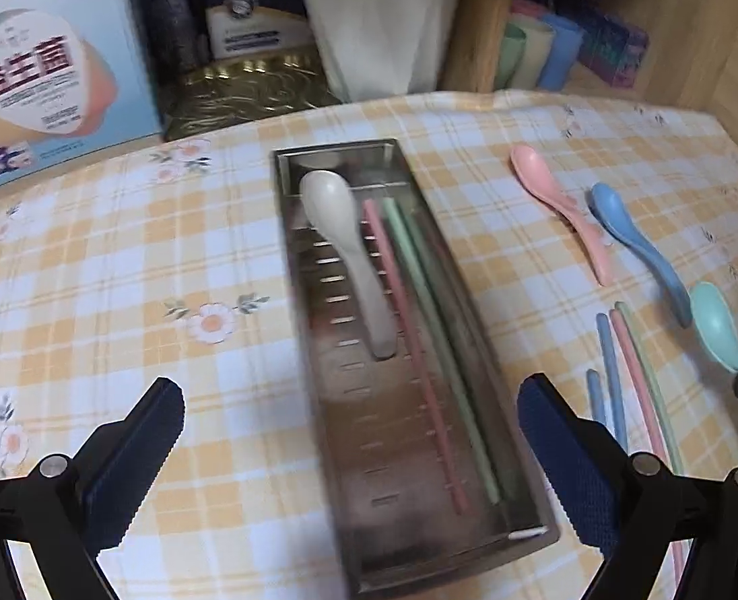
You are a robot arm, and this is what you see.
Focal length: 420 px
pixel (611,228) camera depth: 0.309 metres
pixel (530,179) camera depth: 0.328 metres
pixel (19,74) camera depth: 0.268 metres
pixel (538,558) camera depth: 0.177 metres
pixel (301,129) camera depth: 0.365 metres
